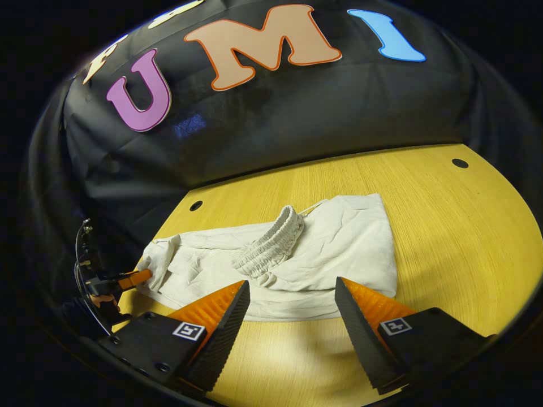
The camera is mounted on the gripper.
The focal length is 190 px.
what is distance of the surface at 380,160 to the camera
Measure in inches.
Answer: About 17.3 inches.
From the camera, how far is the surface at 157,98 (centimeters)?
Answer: About 39.3 centimeters.
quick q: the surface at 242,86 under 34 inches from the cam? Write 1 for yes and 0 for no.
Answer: 1
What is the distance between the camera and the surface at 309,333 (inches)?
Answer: About 7.2 inches.
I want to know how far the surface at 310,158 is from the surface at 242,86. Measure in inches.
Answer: About 12.9 inches.
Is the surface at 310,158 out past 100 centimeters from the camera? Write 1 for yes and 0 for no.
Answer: 0
